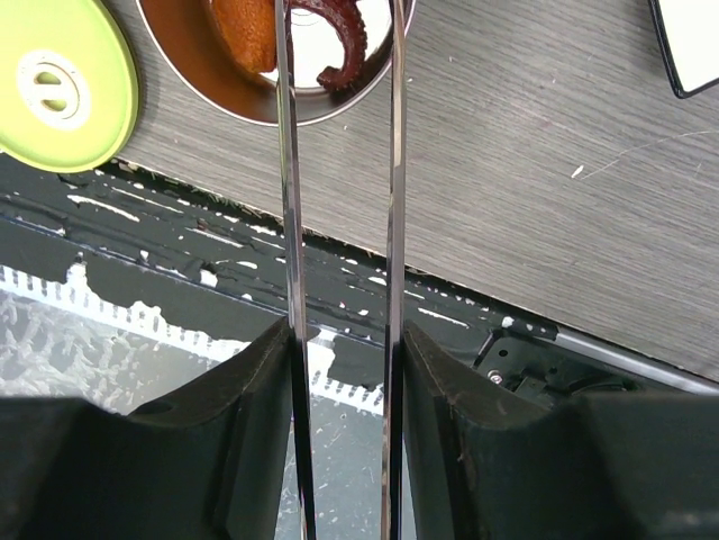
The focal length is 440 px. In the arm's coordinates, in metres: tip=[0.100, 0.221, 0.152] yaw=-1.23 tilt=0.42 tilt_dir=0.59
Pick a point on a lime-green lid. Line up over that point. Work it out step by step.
Lime-green lid: pixel (69, 75)
Going straight down, the gripper lands at: (376, 199)
Error right in the picture ≈ -0.174 m
Error up in the picture ≈ 0.073 m
Picture right, in the arm's axes = (cos(yaw), sin(yaw)) = (cos(-1.23), sin(-1.23)) = (0.334, -0.942)
Picture up, in the arm's axes = (-sin(yaw), cos(yaw)) = (0.942, 0.334)
Move = error right · picture right + error up · picture up = -0.174 · (0.334, -0.942) + 0.073 · (0.942, 0.334) = (0.011, 0.188) m
New position = tip + move = (0.100, 0.221) + (0.011, 0.188) = (0.111, 0.409) m
Distance to move = √(0.011² + 0.188²) = 0.188 m
Already lined up (within 0.02 m)? 0.188 ≥ 0.02, so no
